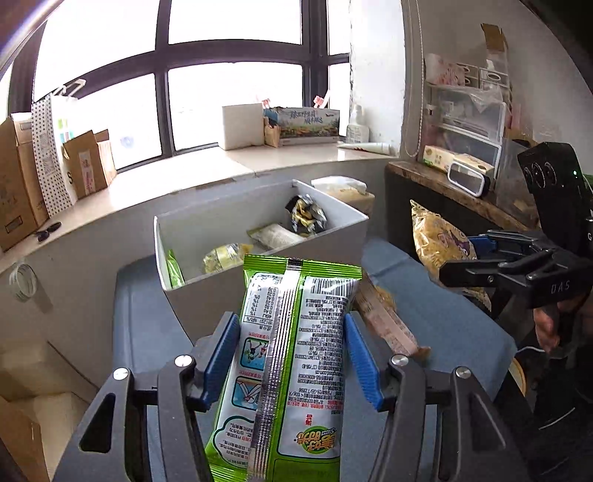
The wooden shelf @ (x=460, y=196): less than 20 cm from camera? Answer yes or no. No
The white storage box @ (x=208, y=292): less than 10 cm from camera? Answer yes or no. No
The surface at (x=131, y=138): less than 32 cm from camera? Answer yes or no. No
The green snack packet @ (x=296, y=356): less than 6 cm from camera? Answer yes or no. No
The surface at (x=430, y=305): less than 16 cm from camera? Answer yes or no. No
The surface at (x=417, y=307): less than 40 cm from camera? Answer yes or no. Yes
So how far away from us is the surface at (x=231, y=301) in this picture? Give it in centimetres. 24.9 cm
What's the depth of the surface at (x=398, y=85) in this frame? Give it in centimetres. 57.0 cm
